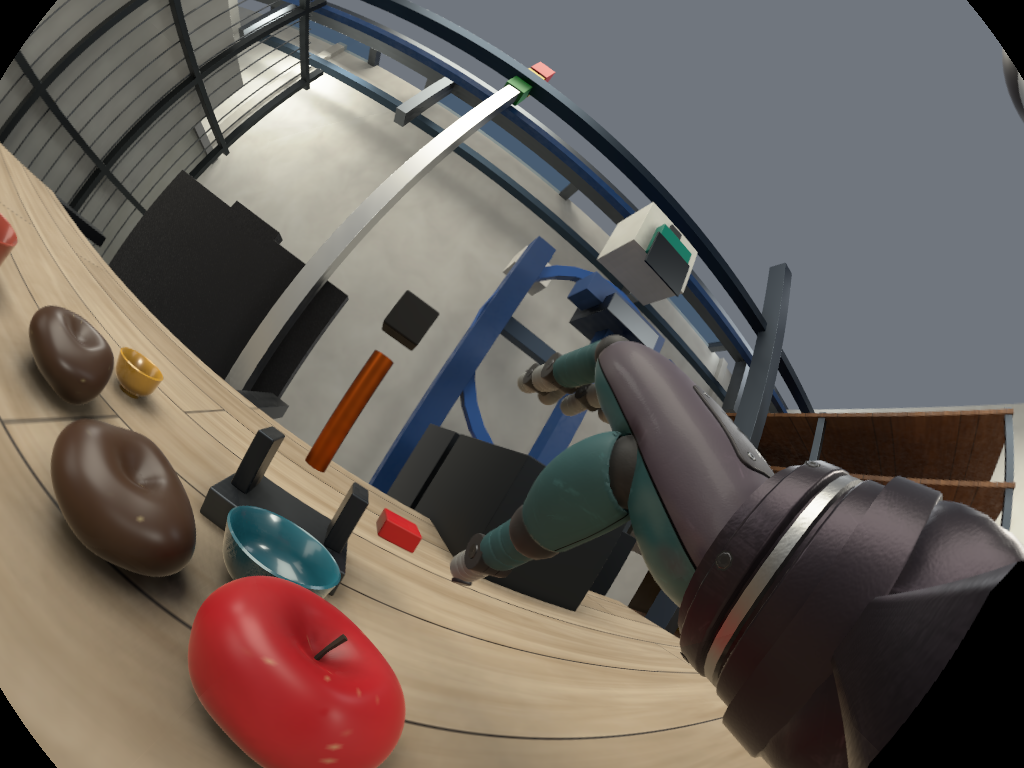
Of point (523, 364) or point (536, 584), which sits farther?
point (523, 364)

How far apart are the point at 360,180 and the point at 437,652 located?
127.67 inches

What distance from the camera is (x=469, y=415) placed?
1600mm

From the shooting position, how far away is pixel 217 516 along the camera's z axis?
184 millimetres

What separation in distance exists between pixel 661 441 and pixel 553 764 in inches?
8.78

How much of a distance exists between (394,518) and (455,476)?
1.618 ft

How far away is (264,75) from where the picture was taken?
6.742 feet

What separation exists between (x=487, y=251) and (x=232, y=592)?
3112mm

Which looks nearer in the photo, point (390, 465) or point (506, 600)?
point (506, 600)

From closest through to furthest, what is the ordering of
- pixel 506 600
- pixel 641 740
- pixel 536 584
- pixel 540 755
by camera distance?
pixel 540 755
pixel 641 740
pixel 506 600
pixel 536 584

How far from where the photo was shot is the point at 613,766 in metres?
0.137

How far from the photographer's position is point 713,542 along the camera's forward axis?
61mm

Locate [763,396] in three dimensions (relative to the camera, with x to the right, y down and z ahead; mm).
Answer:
(1626, 81, 1926)

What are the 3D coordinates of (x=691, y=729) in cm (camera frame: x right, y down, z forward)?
(18.5, 35.6, 21.2)

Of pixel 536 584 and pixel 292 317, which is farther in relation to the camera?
pixel 292 317

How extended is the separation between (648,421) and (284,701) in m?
0.137

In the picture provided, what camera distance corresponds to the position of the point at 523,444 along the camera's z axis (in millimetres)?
2994

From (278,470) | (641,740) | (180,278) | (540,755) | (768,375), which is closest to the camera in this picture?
(540,755)

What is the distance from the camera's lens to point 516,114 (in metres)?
1.618

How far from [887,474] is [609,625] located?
320.5cm

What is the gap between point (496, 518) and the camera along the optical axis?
0.524m

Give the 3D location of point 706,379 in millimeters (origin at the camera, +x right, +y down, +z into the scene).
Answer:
(2174, -50, 3610)

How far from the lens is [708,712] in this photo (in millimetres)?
262
